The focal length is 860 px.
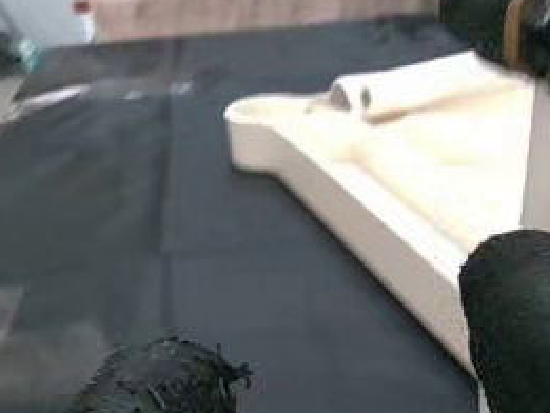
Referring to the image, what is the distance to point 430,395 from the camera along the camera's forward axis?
1.104 feet

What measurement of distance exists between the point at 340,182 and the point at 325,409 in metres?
0.16

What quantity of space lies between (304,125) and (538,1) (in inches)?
12.76

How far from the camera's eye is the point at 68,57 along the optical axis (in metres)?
0.92

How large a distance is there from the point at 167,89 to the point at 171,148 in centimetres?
15.8

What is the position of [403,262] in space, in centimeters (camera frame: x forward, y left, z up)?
(39.7, -5.8, -2.7)

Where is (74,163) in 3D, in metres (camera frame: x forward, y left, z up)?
(0.619, 0.145, 0.029)

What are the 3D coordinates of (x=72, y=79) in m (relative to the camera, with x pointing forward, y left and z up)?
(0.832, 0.195, 0.118)

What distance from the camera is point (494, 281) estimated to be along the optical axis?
97 millimetres

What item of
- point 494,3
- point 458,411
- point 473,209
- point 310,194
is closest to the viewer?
point 494,3

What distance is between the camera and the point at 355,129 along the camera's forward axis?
1.724 feet

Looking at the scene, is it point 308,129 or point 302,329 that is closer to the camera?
point 302,329

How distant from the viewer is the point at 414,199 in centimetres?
43.7

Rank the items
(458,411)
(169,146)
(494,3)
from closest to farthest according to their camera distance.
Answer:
1. (494,3)
2. (458,411)
3. (169,146)

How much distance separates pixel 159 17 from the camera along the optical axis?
129.6cm

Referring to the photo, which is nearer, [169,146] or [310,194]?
[310,194]

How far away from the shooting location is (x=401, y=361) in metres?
0.36

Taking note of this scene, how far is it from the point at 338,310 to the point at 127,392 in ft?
1.07

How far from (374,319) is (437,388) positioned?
6.0 cm

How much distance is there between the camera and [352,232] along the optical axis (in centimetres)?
44.6

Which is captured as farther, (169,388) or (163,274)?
(163,274)

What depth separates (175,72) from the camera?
2.721 ft

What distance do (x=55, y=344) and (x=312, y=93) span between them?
396mm
